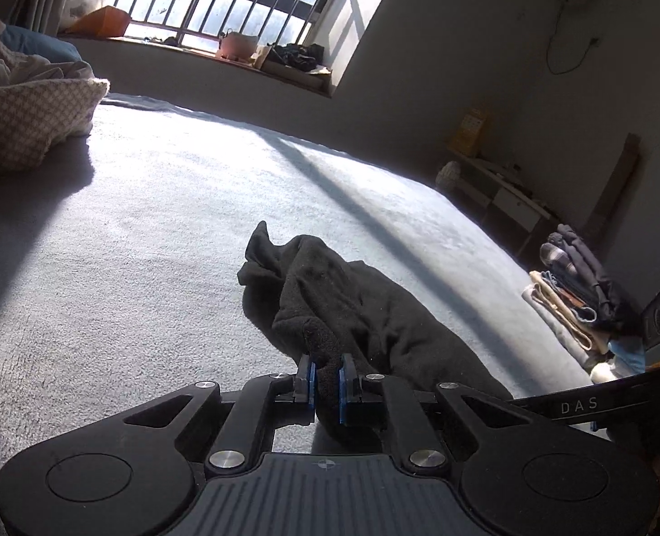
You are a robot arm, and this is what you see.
Measured in 3D, the distance from the spot at [463, 51] to the spot at [561, 137] is 0.75 meters.
Relative to the camera, the spot at [442, 191] sits at a depth of 1.24 meters.
The camera sees the spot at [550, 125] at a depth of 1.61 meters.
